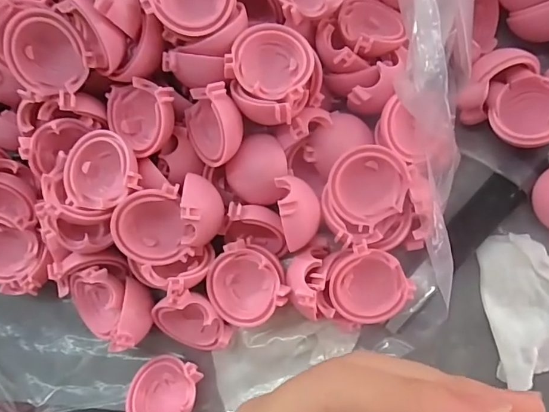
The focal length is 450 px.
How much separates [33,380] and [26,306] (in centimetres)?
3.2

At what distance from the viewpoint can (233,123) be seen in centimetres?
16.3

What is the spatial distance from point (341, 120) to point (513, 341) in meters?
0.111

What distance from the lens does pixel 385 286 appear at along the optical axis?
6.92 inches

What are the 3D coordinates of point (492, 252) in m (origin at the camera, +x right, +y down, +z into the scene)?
(0.089, 0.019, 0.182)

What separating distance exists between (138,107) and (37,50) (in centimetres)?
4.0

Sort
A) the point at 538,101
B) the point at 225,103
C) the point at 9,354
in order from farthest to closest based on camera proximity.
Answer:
the point at 9,354
the point at 538,101
the point at 225,103

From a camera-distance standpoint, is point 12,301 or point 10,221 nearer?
point 10,221

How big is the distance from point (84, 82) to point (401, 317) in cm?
15.4

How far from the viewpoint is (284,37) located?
16.8 cm

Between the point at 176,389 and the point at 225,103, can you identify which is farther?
the point at 176,389

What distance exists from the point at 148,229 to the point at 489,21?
0.170m

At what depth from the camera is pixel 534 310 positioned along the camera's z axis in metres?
0.175

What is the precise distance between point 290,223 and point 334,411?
0.228 feet

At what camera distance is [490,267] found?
7.13 inches

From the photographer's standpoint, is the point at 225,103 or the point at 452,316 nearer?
the point at 225,103

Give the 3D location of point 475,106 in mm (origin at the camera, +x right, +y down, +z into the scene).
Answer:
(82, -41, 181)

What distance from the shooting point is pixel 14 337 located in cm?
20.4

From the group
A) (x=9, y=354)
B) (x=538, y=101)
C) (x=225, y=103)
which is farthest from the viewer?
(x=9, y=354)

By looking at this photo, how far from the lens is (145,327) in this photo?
0.181m

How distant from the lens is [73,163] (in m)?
0.173

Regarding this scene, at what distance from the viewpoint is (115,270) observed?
0.181 m

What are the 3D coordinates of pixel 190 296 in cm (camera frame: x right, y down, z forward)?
(-3.2, 3.5, 17.3)
